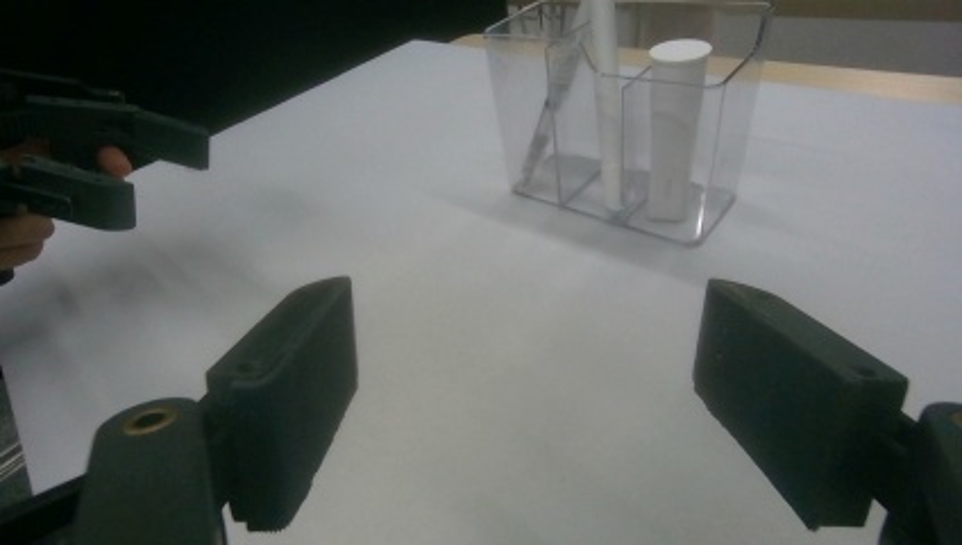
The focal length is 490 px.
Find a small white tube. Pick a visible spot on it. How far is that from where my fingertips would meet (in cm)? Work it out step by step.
Where the fingertips would meet: at (518, 310), depth ≈ 11.2 cm
Small white tube: at (679, 55), depth ≈ 22.1 cm
Ahead = object depth - fingertip depth = 22.1 - 11.2 = 10.9 cm
Right of the fingertips ≈ 8.1 cm
Down from the fingertips ≈ -10.7 cm
Total distance = √(ahead² + right² + down²) = √(10.9² + 8.1² + (-10.7)²) = 17.3 cm
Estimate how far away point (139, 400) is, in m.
0.243
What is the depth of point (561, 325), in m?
0.235
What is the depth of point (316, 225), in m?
0.339
